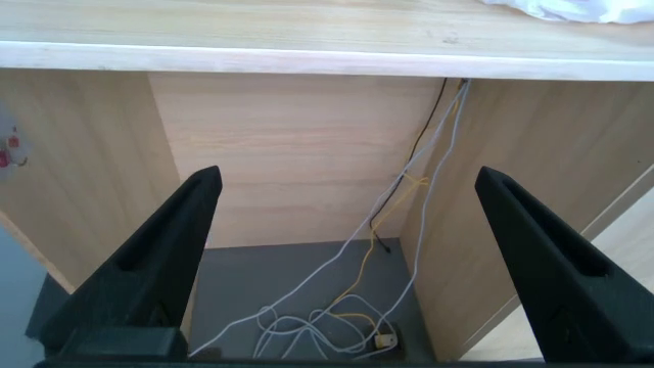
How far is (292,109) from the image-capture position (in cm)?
81.8

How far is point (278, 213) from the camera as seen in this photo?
1.094 meters

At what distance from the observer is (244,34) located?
26.7 cm

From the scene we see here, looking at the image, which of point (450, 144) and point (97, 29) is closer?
point (97, 29)

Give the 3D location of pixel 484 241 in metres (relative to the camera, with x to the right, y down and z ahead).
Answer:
(0.371, 0.109, 0.777)

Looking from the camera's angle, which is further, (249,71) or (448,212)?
(448,212)

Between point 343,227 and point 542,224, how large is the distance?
1.099 metres

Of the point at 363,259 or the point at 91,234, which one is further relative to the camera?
the point at 363,259

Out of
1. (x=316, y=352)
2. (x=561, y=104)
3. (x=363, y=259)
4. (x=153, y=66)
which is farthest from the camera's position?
(x=363, y=259)

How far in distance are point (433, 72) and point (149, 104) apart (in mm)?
647

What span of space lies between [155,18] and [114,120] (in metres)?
0.373

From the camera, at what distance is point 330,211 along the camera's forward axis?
1123 mm

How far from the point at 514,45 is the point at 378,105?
553mm

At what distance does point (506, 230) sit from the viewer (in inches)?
4.46

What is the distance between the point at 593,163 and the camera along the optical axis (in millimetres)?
516

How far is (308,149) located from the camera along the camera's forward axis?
91.5 cm

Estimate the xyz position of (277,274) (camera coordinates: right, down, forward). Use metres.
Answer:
(-0.155, 0.266, 1.125)

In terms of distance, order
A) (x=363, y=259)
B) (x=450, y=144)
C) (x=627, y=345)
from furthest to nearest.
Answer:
(x=363, y=259) → (x=450, y=144) → (x=627, y=345)

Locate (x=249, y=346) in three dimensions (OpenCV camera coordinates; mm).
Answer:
(-219, 446, 999)

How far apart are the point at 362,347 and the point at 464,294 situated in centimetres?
35.5

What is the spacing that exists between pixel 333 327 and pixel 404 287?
10.87 inches

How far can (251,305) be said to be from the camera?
106.2 centimetres

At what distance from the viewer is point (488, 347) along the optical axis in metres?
0.852
